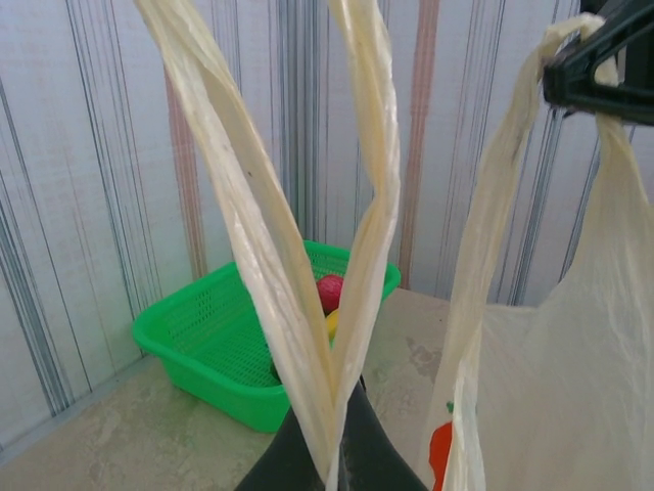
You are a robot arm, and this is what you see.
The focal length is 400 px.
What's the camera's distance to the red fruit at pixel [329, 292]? 674 millimeters.
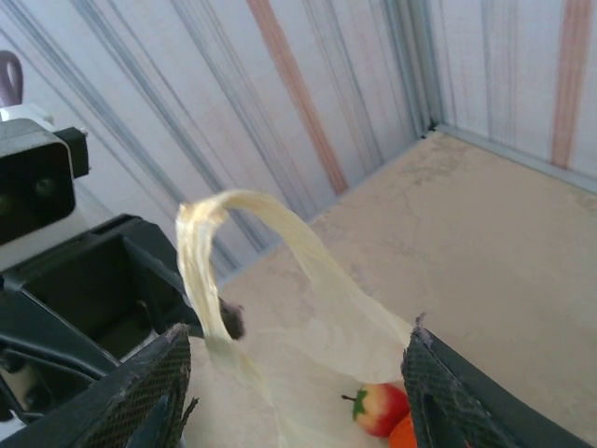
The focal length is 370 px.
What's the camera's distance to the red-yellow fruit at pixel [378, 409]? 416 millimeters.
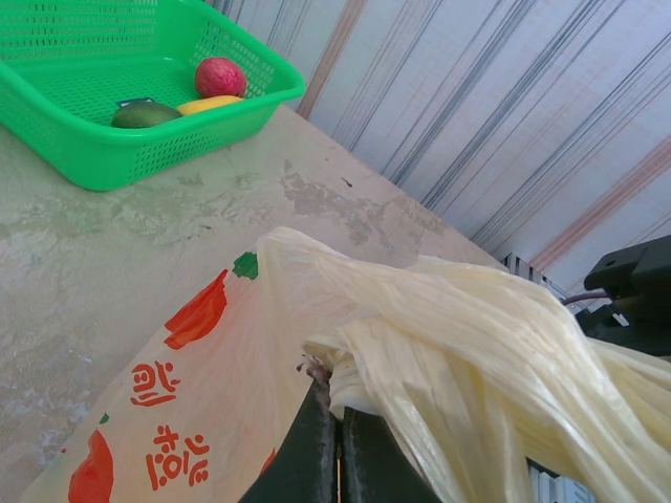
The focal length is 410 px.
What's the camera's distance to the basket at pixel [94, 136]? 318 millimeters.
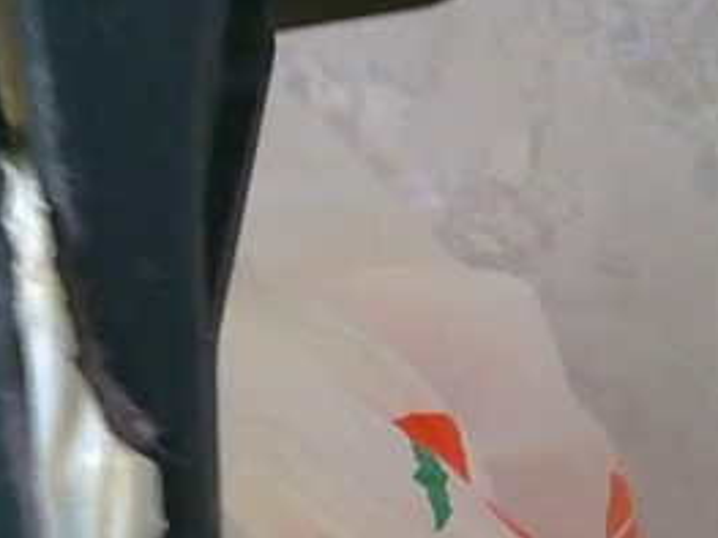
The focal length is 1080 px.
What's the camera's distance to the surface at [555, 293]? 390 millimeters.
